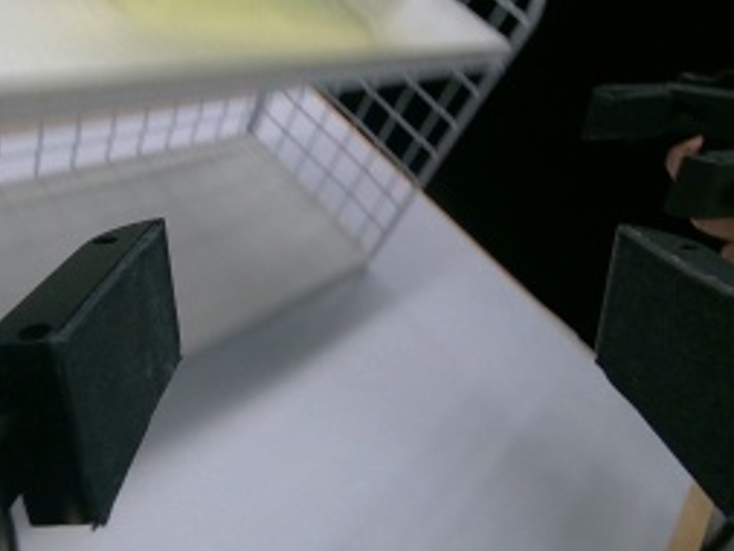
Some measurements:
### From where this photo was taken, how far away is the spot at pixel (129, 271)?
Roughly 8.8 cm.

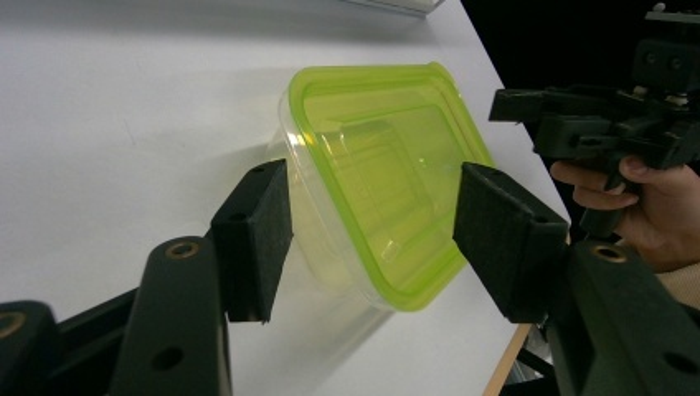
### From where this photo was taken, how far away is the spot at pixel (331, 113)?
Roughly 16.9 cm.

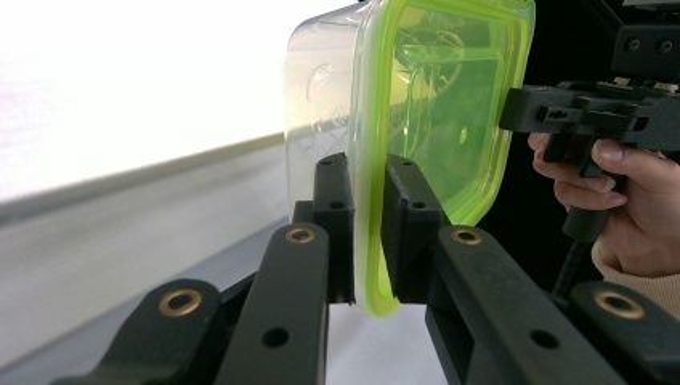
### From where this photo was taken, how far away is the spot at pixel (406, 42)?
Roughly 17.0 cm.

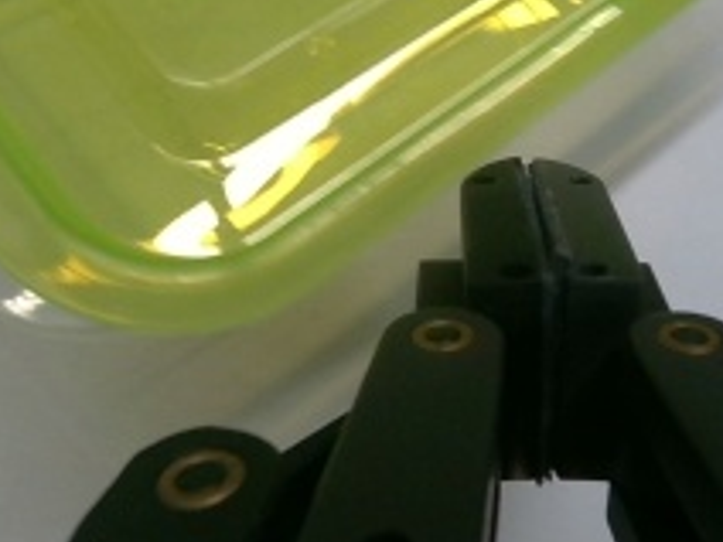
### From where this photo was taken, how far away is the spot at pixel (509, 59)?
Roughly 15.1 cm.

